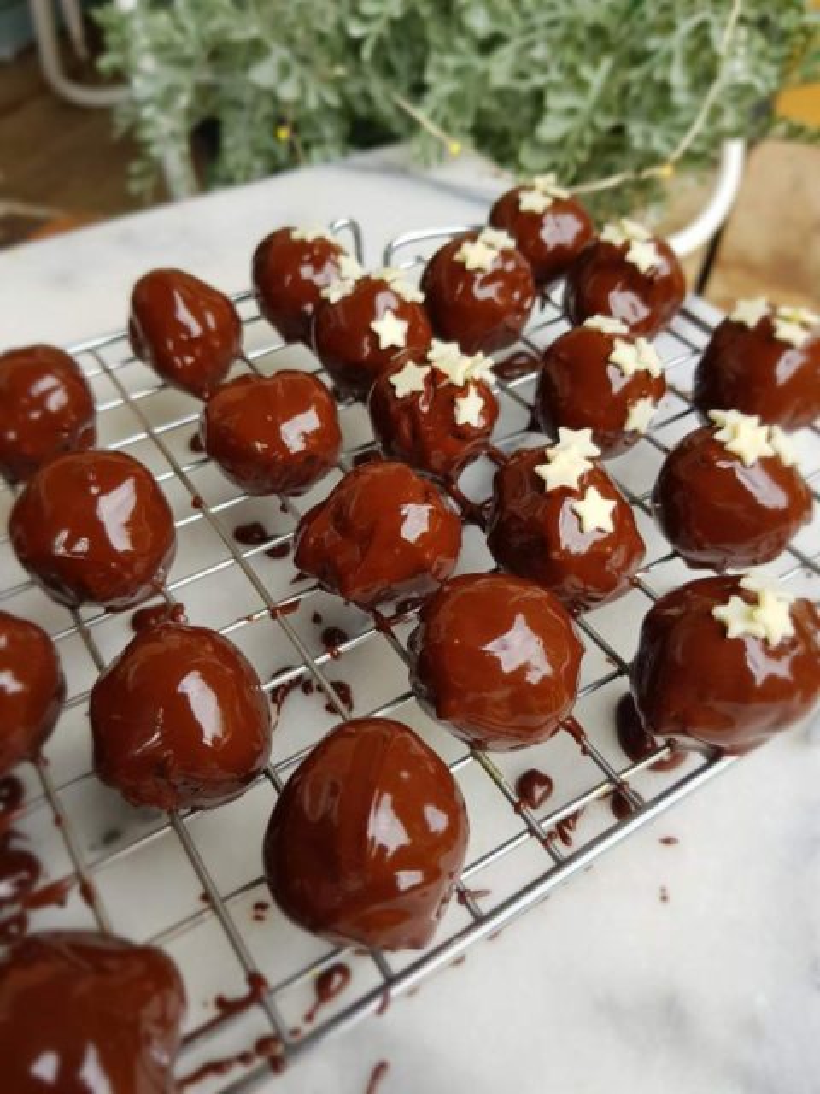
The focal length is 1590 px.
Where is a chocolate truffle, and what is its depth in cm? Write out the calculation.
Pixel: (368, 838)
Edge pixels: (354, 944), (383, 718)
Apparent span = sqrt((383 - 354)**2 + (944 - 718)**2) = 228 px
Actual span ~ 3.7 cm
Distance from the camera = focal length * actual span / apparent span = 1590 * 3.7 / 228 = 25.8 cm
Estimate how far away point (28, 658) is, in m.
0.276
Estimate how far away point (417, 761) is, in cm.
26.5
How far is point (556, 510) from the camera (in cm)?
30.2
